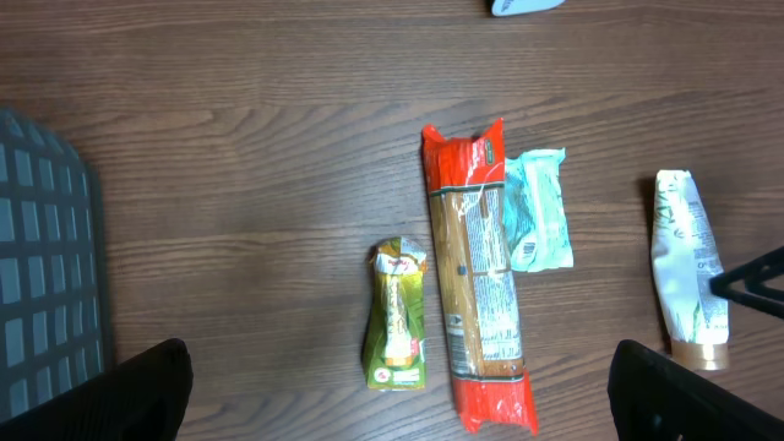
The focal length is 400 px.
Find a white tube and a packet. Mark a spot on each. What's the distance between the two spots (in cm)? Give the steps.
White tube: at (684, 256), depth ≈ 41.8 cm
Packet: at (463, 161), depth ≈ 37.2 cm
Gap in the image plane ≈ 26.0 cm
Depth gap = 41.8 - 37.2 = 4.6 cm
Straight-line distance = sqrt(gap in the image plane^2 + depth gap^2) = sqrt(26.0^2 + 4.6^2) = 26.4 cm
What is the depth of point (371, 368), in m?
0.360
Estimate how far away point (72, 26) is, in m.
0.373
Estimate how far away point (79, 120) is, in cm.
37.1
